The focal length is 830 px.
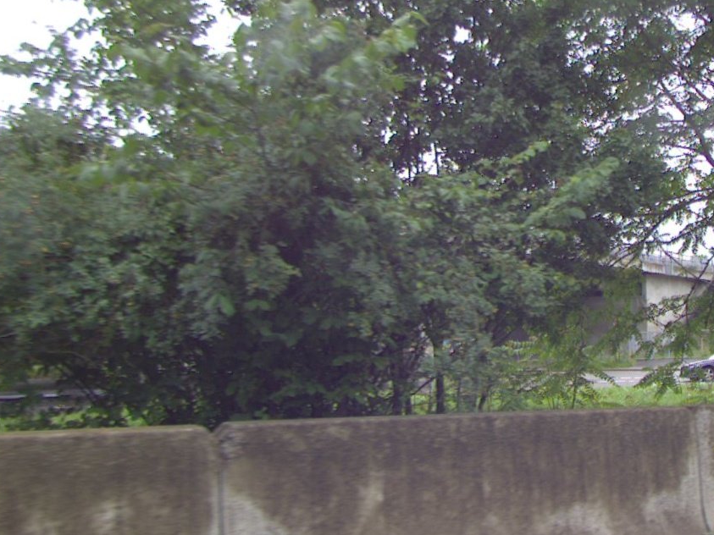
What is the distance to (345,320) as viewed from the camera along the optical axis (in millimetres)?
5549

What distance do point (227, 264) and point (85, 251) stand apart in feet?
3.74

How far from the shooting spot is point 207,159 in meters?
6.19

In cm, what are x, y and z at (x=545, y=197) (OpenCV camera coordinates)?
(180, -64, 787)

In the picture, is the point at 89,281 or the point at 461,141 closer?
the point at 89,281

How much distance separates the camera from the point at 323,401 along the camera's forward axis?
7269 mm

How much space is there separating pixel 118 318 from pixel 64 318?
512 mm

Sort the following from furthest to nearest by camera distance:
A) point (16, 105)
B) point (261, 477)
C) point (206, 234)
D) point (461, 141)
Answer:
point (461, 141) > point (16, 105) > point (206, 234) > point (261, 477)

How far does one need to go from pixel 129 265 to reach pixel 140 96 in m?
1.46

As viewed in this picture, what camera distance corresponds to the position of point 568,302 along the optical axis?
11.0 m

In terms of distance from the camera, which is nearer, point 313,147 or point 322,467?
point 322,467

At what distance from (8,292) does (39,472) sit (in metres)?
3.07

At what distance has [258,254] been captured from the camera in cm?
571

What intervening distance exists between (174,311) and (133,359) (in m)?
1.06

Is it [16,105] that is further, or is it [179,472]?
[16,105]

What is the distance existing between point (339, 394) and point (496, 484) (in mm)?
2253

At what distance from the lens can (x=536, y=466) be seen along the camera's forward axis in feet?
14.8

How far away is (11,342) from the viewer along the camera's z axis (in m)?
5.71

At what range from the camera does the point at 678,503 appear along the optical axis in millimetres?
4856

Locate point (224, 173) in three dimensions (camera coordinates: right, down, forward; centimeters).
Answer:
(-86, -59, 577)

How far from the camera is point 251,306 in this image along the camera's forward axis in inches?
222

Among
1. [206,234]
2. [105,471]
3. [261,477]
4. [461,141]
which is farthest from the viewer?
[461,141]

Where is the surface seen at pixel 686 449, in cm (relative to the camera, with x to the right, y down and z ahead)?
(206, 109, 496)
